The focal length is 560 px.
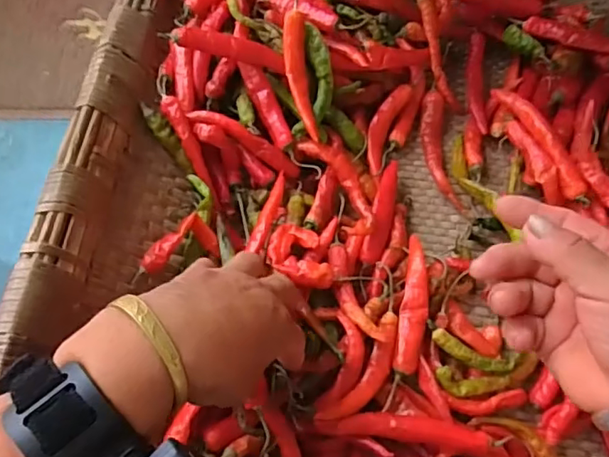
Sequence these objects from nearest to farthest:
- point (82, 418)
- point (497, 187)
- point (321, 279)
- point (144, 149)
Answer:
point (82, 418) < point (321, 279) < point (144, 149) < point (497, 187)

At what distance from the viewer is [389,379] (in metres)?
0.38

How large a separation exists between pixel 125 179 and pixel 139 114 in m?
0.06

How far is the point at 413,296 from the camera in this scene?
39.7 cm

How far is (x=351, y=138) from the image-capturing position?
466mm

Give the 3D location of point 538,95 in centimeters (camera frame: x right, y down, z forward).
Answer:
(20.1, -11.3, 49.2)

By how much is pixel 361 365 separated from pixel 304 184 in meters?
0.16

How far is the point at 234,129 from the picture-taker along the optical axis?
437 mm

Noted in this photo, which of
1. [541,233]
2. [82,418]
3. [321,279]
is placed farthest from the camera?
[321,279]

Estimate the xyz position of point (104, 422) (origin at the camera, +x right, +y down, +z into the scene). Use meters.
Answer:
(-0.080, 0.078, 0.219)

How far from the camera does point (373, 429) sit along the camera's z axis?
35.3cm

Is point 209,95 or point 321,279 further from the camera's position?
point 209,95

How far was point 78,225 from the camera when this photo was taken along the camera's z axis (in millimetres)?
351

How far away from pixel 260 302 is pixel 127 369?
0.273ft

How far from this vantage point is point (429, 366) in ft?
1.25

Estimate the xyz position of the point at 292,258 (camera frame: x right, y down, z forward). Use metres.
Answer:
(-0.008, 0.021, 0.394)

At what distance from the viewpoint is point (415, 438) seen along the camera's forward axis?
35.6 cm

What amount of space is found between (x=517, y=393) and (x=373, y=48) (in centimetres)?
29.4

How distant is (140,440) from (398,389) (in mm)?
202

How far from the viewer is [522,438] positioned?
37.2 centimetres

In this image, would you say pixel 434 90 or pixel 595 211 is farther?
pixel 434 90

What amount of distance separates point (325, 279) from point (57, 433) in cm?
21.2

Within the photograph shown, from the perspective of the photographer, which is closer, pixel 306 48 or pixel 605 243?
pixel 605 243
